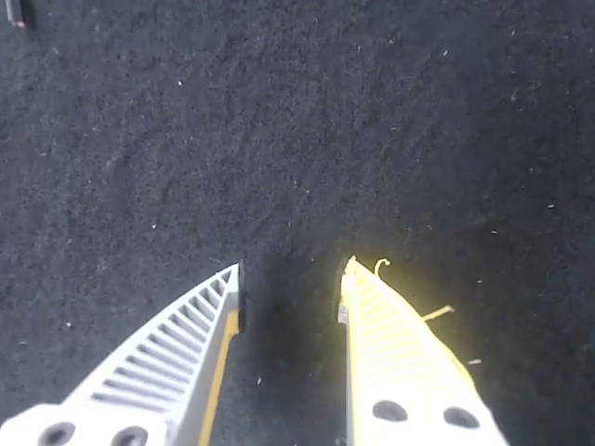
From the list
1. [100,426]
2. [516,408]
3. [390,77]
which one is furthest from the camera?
[390,77]

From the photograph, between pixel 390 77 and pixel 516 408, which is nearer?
pixel 516 408

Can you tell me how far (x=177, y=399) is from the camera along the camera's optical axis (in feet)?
0.261

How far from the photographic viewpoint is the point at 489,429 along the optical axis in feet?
0.231

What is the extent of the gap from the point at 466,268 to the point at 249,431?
84mm

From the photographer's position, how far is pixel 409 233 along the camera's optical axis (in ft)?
0.446

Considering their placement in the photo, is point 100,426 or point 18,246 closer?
point 100,426

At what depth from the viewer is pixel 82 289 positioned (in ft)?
0.460

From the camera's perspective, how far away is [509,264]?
0.133 m

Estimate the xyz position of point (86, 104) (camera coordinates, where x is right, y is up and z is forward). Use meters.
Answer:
(-0.071, 0.040, 0.152)

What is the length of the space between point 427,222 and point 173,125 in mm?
92

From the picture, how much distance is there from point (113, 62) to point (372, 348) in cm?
13.2

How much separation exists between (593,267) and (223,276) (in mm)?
113

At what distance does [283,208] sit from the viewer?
140 millimetres

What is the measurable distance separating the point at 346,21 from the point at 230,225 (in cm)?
8.3

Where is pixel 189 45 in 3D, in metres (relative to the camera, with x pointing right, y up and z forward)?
(-0.035, 0.062, 0.153)

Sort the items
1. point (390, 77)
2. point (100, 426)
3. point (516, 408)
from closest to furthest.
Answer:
point (100, 426) < point (516, 408) < point (390, 77)

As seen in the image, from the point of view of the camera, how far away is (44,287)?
0.464ft

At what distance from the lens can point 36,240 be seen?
14.4 cm

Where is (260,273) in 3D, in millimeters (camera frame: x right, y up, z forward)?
(-8, -18, 137)

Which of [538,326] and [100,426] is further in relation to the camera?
[538,326]

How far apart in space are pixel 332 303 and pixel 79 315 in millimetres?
82

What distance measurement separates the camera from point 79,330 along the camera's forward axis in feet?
0.453
